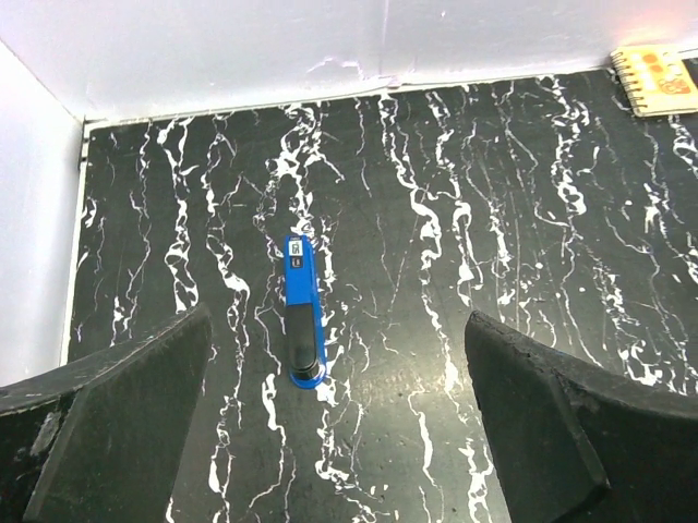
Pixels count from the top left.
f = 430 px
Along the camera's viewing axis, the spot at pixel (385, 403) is 40.9 cm out.
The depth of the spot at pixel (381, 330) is 43.5 cm.
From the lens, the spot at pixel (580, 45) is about 53.6 cm away.
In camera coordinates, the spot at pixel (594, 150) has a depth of 50.6 cm.
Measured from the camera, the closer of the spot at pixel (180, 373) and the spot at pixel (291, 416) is the spot at pixel (180, 373).
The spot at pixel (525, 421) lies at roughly 9.9 cm from the camera.
